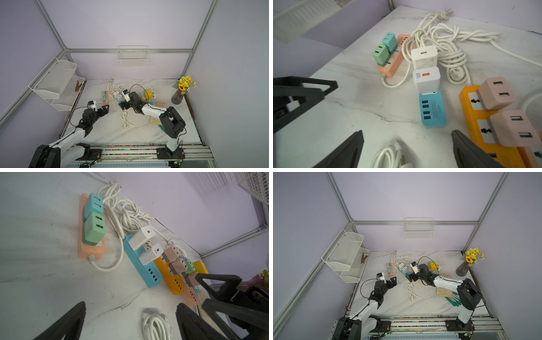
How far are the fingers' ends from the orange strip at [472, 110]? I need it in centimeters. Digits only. 14.8
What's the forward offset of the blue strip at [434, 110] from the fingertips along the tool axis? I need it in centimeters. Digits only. 8.5
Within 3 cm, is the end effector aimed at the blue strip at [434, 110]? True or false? False.
